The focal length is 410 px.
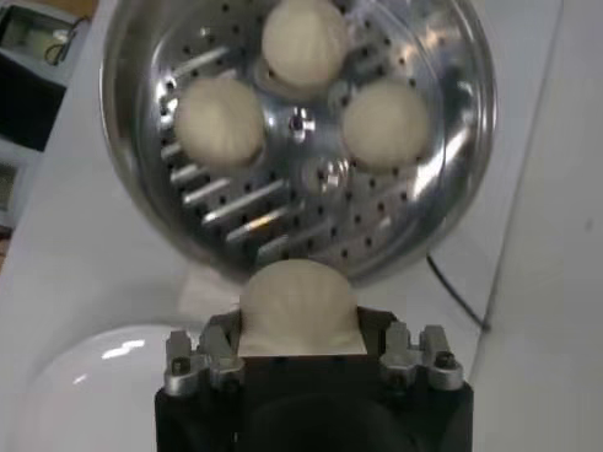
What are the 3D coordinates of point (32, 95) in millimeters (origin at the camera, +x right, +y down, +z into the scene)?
(-616, -299, 907)

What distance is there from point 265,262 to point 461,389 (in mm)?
232

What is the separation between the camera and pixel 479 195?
0.545m

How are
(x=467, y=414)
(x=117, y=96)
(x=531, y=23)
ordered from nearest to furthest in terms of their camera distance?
(x=467, y=414) → (x=117, y=96) → (x=531, y=23)

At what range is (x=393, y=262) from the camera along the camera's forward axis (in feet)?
0.982

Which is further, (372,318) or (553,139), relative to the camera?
(553,139)

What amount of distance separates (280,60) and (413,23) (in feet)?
0.415

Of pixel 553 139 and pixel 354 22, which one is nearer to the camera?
pixel 354 22

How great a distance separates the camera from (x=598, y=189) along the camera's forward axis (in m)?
0.420

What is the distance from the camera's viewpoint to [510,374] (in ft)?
1.498

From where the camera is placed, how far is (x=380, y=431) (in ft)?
0.388

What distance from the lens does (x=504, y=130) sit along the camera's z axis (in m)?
0.558

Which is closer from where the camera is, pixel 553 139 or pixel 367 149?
pixel 367 149

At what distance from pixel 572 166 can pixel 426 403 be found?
1.454ft

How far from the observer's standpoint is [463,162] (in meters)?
0.322

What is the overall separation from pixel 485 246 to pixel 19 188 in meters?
1.047

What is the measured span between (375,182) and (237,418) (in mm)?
282

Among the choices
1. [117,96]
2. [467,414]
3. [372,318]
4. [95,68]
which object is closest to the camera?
[467,414]

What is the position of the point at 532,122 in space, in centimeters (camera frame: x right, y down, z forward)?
(31.6, -14.2, 56.0)

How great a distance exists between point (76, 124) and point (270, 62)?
289 mm

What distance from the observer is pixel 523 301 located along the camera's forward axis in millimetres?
475

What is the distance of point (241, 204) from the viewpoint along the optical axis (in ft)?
1.182

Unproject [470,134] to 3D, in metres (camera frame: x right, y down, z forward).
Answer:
(0.133, -0.072, 0.322)
